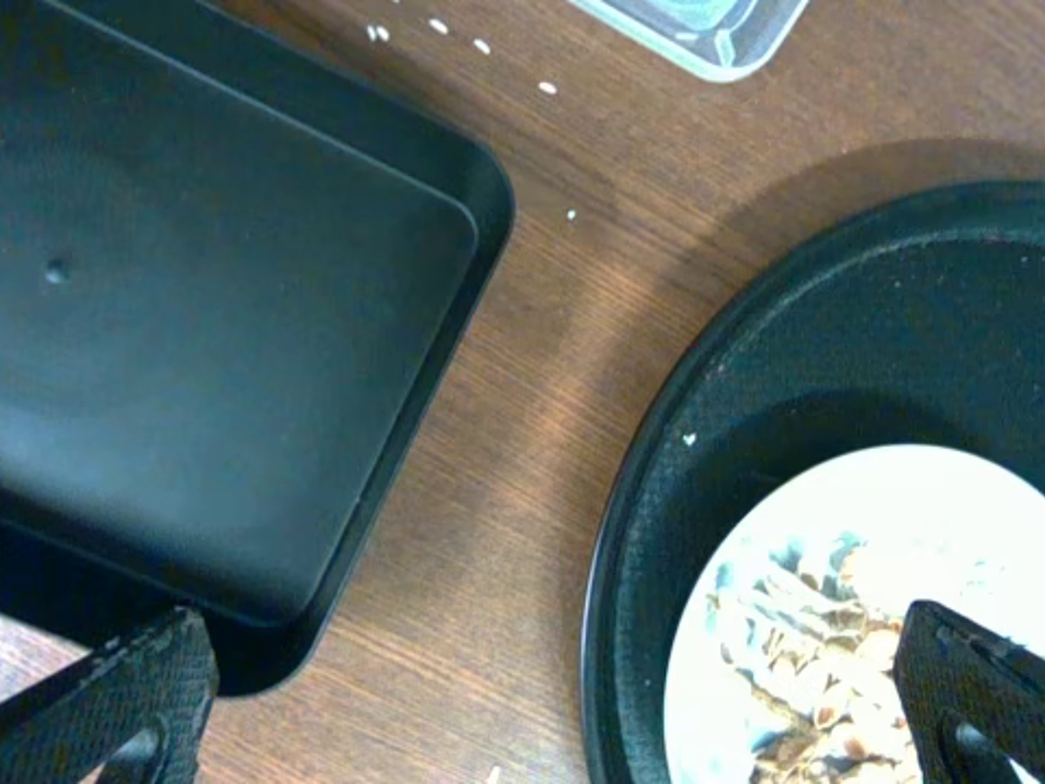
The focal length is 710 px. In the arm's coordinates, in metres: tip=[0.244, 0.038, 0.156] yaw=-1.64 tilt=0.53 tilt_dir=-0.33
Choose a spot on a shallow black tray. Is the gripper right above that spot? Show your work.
Shallow black tray: pixel (935, 329)
Where the gripper would land: (490, 511)
Offset right in the picture ≈ 0.179 m
Offset up in the picture ≈ 0.072 m
Picture right, in the arm's axes = (cos(yaw), sin(yaw)) = (cos(-1.64), sin(-1.64)) = (-0.069, -0.998)
Picture up, in the arm's axes = (-sin(yaw), cos(yaw)) = (0.998, -0.069)
Move = offset right * picture right + offset up * picture up = 0.179 * (-0.069, -0.998) + 0.072 * (0.998, -0.069) = (0.060, -0.184) m
Target = tip + move = (0.244, 0.038) + (0.060, -0.184) = (0.304, -0.146) m
Distance to move = sqrt(0.060^2 + (-0.184)^2) = 0.194 m
Lined up (within 0.02 m)? 0.194 >= 0.02, so no
